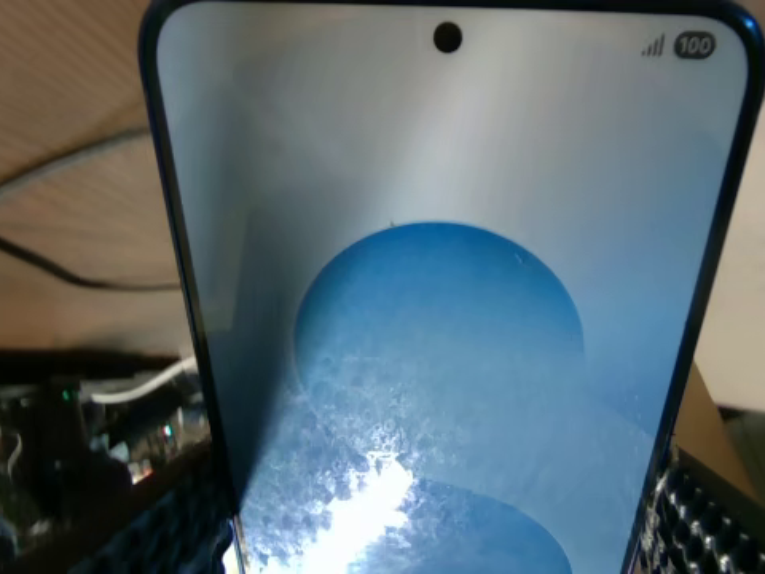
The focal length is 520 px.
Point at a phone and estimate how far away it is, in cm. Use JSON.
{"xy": [453, 168], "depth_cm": 6.7}
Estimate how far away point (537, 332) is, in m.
0.08
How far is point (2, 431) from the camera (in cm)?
44.2
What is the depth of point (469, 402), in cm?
8.0
